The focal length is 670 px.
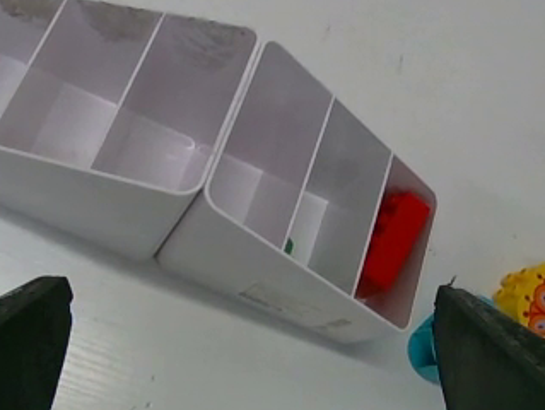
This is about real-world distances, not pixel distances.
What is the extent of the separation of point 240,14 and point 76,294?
0.233m

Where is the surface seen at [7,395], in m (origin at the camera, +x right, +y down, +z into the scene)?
(-0.046, 0.033, 0.116)

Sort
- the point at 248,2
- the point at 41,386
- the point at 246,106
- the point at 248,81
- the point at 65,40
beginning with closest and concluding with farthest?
the point at 41,386, the point at 248,81, the point at 65,40, the point at 246,106, the point at 248,2

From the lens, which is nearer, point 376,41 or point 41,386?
point 41,386

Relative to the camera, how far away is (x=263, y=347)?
42.0 cm

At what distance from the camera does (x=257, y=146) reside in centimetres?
42.4

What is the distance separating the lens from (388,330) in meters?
0.377

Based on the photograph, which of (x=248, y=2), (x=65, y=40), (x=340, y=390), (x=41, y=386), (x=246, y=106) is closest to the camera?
(x=41, y=386)

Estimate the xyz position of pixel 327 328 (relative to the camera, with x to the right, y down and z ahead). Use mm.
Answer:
(34, 77, 413)

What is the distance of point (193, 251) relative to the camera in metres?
0.362

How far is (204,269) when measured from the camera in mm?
384

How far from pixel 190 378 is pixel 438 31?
0.343 m

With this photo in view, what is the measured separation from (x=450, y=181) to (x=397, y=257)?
5.47 inches

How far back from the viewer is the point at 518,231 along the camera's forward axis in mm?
516

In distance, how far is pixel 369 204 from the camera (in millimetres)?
384

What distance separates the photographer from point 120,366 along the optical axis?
1.272ft

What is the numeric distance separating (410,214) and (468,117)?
0.166m

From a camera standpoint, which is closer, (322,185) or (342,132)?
(342,132)

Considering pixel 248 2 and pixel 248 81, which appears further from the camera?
pixel 248 2

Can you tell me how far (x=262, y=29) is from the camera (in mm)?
493

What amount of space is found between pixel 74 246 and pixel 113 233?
4.0 cm

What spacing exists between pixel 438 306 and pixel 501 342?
42mm

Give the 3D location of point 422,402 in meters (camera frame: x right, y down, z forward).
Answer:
(0.101, 0.132, 0.445)
